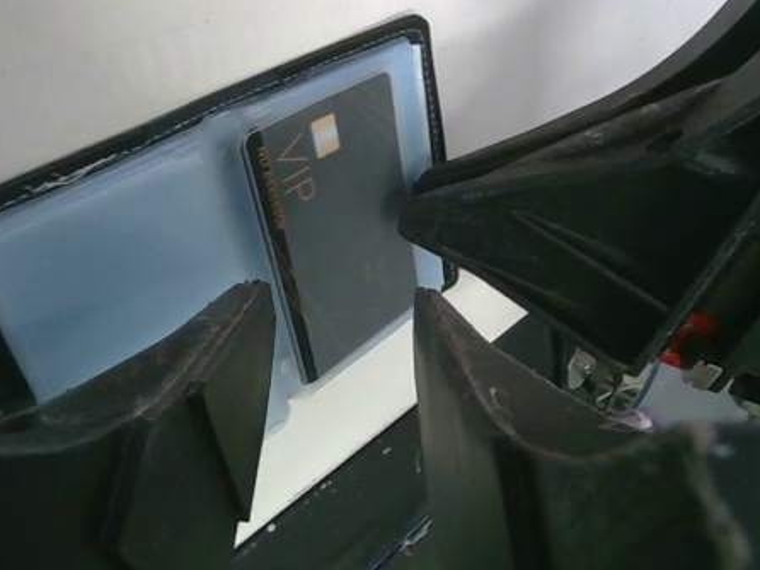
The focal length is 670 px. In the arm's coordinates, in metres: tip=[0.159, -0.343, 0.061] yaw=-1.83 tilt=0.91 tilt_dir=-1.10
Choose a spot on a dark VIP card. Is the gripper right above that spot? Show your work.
Dark VIP card: at (324, 164)
Where the gripper would land: (227, 240)
Gap right in the image ~ 0.034 m
Gap up in the image ~ 0.014 m
Image right, in the arm's axes = (cos(yaw), sin(yaw)) = (cos(-1.83), sin(-1.83)) = (-0.256, -0.967)
Image up, in the arm's axes = (-sin(yaw), cos(yaw)) = (0.967, -0.256)
Move = gap right * image right + gap up * image up = 0.034 * (-0.256, -0.967) + 0.014 * (0.967, -0.256) = (0.005, -0.036) m
Target = tip + move = (0.159, -0.343) + (0.005, -0.036) = (0.164, -0.379) m
Distance to move = sqrt(0.005**2 + (-0.036)**2) = 0.036 m
Lined up (within 0.02 m)? 0.036 >= 0.02, so no
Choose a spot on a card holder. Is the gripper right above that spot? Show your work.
Card holder: at (43, 279)
Where the gripper would land: (227, 240)
Gap right in the image ~ -0.048 m
Gap up in the image ~ 0.003 m
Image right, in the arm's axes = (cos(yaw), sin(yaw)) = (cos(-1.83), sin(-1.83)) = (-0.256, -0.967)
Image up, in the arm's axes = (-sin(yaw), cos(yaw)) = (0.967, -0.256)
Move = gap right * image right + gap up * image up = -0.048 * (-0.256, -0.967) + 0.003 * (0.967, -0.256) = (0.015, 0.046) m
Target = tip + move = (0.159, -0.343) + (0.015, 0.046) = (0.174, -0.297) m
Distance to move = sqrt(0.015**2 + 0.046**2) = 0.048 m
Lined up (within 0.02 m)? 0.048 >= 0.02, so no
